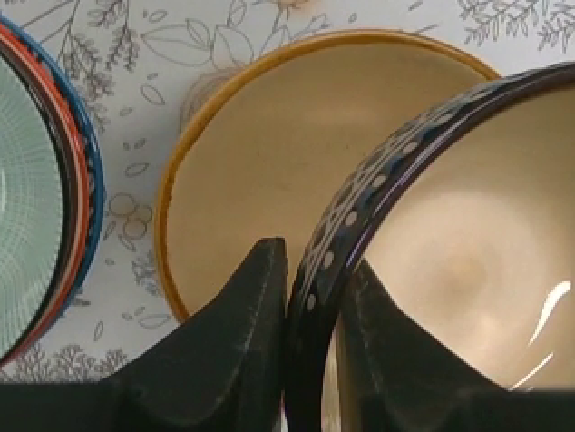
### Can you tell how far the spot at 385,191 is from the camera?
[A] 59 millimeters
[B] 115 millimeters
B

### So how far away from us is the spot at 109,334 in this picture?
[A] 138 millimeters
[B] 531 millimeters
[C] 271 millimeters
C

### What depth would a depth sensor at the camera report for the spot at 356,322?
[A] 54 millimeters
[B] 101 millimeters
B

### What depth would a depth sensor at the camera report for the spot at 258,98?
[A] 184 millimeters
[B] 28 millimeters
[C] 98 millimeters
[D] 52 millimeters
A

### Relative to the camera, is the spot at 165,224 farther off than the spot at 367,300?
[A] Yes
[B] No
A

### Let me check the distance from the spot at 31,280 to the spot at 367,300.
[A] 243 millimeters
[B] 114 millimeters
B

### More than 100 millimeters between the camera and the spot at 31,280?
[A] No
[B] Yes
B

